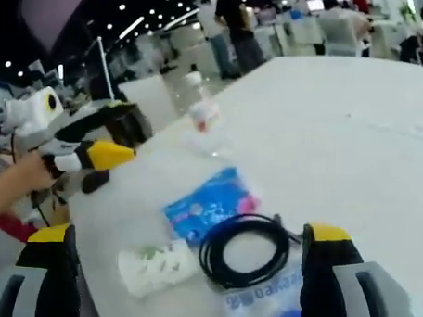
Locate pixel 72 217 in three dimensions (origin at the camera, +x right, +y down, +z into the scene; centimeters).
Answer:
(-33.8, 15.6, 38.3)

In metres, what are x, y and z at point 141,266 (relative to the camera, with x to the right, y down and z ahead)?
(-0.073, 0.122, 0.185)

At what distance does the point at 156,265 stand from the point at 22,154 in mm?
230

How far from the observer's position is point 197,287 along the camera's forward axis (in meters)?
0.20

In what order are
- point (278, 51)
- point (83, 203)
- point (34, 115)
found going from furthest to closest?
point (278, 51)
point (83, 203)
point (34, 115)

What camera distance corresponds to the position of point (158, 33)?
4154 mm

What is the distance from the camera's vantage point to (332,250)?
0.244 feet

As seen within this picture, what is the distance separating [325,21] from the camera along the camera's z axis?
1.41m

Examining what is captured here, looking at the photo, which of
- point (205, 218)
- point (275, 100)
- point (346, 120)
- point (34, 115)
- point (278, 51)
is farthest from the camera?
point (278, 51)

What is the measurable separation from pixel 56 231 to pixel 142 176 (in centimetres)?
37.3

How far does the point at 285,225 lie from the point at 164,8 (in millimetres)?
5412

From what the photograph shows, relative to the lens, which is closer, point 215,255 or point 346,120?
point 215,255

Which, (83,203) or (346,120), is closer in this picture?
(346,120)

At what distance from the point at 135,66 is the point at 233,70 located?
270.7cm

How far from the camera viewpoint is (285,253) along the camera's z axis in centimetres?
19.6

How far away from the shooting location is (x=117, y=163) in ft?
0.60

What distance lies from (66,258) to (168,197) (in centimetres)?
29.8

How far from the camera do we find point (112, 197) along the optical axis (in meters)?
0.41

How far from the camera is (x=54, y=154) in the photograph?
0.17 m

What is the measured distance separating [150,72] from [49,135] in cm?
510.6

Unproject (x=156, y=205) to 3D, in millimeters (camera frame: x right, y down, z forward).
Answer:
(-101, 89, 352)

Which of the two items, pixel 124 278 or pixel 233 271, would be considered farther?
pixel 233 271

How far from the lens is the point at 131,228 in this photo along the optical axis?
316mm
